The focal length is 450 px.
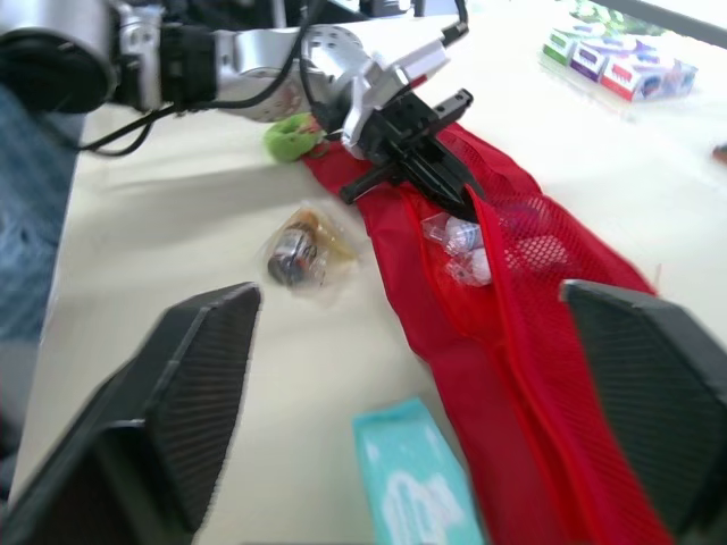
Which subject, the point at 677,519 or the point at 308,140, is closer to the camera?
the point at 677,519

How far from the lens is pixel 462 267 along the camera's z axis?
29.3cm

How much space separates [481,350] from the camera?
25.4cm

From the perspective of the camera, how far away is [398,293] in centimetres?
29.2

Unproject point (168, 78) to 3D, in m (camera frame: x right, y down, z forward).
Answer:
(-0.141, -0.138, 0.314)

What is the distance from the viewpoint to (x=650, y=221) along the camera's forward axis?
35.5 centimetres

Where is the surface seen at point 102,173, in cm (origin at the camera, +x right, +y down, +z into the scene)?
(-24.4, -9.1, 40.5)

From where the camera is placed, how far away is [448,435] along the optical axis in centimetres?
23.3

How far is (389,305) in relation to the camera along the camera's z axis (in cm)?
29.5

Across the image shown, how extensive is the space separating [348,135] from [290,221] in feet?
0.258

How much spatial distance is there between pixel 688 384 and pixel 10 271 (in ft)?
2.497

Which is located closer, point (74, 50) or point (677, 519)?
point (677, 519)

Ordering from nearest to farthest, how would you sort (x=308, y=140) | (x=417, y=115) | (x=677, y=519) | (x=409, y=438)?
(x=677, y=519) < (x=409, y=438) < (x=417, y=115) < (x=308, y=140)

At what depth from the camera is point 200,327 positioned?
2.77 inches

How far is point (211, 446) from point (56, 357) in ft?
0.839

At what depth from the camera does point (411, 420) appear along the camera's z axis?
0.220 metres

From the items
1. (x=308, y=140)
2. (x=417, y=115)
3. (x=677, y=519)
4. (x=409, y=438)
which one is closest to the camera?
(x=677, y=519)

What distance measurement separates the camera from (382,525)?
0.186m

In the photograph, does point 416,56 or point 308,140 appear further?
point 308,140

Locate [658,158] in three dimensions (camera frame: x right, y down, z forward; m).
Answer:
(0.286, -0.110, 0.426)

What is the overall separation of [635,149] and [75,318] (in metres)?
0.509

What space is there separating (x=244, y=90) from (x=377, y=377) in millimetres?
233

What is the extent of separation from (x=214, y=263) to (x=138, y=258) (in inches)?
2.35
